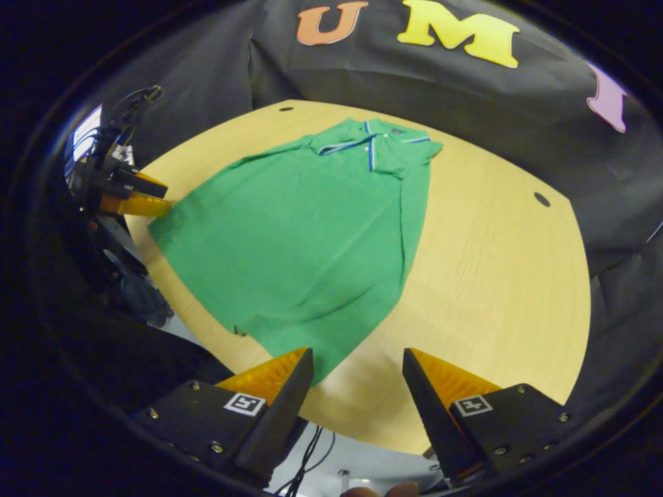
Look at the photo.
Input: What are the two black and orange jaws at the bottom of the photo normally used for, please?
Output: Gripping and picking things up
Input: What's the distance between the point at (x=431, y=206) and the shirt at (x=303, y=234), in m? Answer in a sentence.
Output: I get 0.19m.
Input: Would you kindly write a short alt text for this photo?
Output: A green garment with a striped collar lies spread on a pale wooden surface in front of robot gripper jaws.
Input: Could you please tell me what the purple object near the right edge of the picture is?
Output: A letter I
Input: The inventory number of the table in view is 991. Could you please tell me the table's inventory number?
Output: The table's inventory number is 991.
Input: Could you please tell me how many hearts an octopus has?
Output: An octopus has three hearts.
